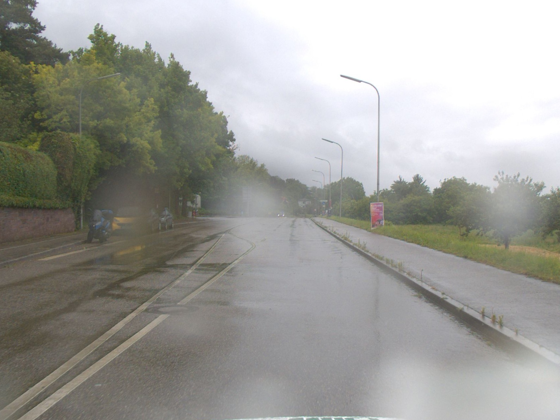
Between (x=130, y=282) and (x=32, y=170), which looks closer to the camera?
(x=130, y=282)

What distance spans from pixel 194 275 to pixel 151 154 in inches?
1168

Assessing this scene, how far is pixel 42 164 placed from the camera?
25438 millimetres

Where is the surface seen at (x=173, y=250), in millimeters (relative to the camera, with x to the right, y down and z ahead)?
(-3725, 1349, 20086)

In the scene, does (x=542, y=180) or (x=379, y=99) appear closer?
(x=379, y=99)

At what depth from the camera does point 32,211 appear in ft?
83.1

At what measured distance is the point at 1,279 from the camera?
1197 centimetres

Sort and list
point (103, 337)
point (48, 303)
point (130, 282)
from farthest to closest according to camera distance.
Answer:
point (130, 282) → point (48, 303) → point (103, 337)

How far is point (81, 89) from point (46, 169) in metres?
10.1

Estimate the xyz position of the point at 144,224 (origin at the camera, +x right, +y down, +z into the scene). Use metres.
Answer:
(-7.34, 0.74, 31.02)

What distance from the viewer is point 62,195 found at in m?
29.7

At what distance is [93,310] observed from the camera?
8450 mm

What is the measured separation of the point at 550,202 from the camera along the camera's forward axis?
113ft

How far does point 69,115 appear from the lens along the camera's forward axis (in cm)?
3558

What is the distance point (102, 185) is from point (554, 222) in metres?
33.6

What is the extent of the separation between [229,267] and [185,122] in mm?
32580

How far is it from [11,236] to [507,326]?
20598 millimetres

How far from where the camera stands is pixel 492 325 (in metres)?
7.17

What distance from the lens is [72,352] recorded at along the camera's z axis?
610 cm

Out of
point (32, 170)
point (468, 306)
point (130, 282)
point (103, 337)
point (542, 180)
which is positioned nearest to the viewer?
point (103, 337)

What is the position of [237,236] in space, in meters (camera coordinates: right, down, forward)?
(-2.13, 1.29, 28.44)

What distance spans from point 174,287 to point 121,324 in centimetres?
354

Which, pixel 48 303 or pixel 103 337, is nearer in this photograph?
pixel 103 337
